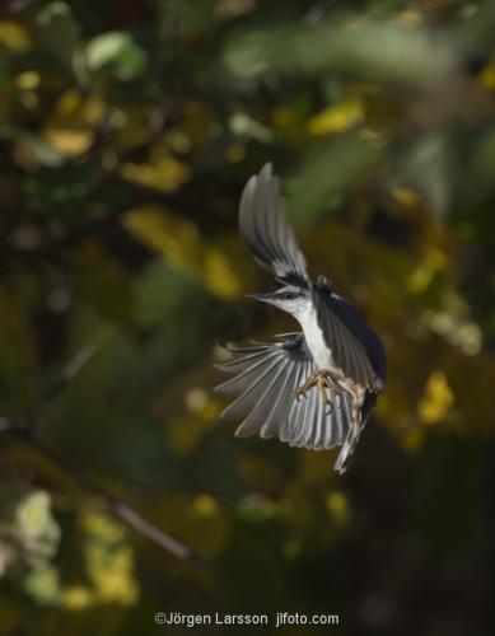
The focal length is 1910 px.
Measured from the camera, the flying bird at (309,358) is 116.7 centimeters away.
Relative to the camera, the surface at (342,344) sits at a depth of 101.3 centimeters.
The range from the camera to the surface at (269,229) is 105.1 centimeters.
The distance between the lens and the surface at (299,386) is 114.1 centimeters.
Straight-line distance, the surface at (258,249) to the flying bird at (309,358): 13.8 centimeters.
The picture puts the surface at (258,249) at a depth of 104.9 centimeters.
